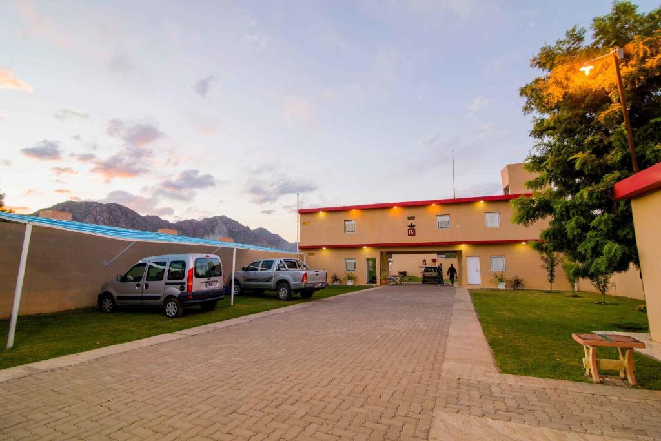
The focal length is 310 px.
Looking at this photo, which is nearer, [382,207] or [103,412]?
[103,412]

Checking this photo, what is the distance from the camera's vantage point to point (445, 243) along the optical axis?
23516mm

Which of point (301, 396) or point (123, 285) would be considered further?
point (123, 285)

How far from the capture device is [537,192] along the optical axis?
360 inches

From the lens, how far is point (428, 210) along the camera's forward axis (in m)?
24.3

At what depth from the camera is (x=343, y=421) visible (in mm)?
3201

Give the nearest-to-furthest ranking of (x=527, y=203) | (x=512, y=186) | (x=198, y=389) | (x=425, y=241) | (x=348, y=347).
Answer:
1. (x=198, y=389)
2. (x=348, y=347)
3. (x=527, y=203)
4. (x=425, y=241)
5. (x=512, y=186)

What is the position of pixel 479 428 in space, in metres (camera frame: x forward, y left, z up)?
(3.06, -1.49, -2.08)

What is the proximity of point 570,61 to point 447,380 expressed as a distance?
31.8ft

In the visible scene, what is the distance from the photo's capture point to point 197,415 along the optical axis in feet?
11.0

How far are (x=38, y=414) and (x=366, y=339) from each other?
5.42m

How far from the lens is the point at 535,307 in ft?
39.8

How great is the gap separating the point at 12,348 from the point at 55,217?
28.5ft

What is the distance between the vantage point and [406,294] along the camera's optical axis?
17172 mm

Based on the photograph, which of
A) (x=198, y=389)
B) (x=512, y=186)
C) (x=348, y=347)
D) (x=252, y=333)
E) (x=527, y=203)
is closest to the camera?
(x=198, y=389)

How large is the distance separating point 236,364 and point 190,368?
713mm

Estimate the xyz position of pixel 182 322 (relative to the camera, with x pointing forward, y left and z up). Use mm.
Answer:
(9000, 4363, -3004)

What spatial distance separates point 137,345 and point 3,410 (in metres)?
2.95

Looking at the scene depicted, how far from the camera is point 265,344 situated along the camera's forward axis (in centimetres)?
649

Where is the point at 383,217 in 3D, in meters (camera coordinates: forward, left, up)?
(25.36, -4.42, 0.27)

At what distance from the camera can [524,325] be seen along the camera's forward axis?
8.28 metres

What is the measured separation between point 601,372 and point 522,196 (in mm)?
5794

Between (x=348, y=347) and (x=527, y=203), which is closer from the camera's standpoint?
(x=348, y=347)
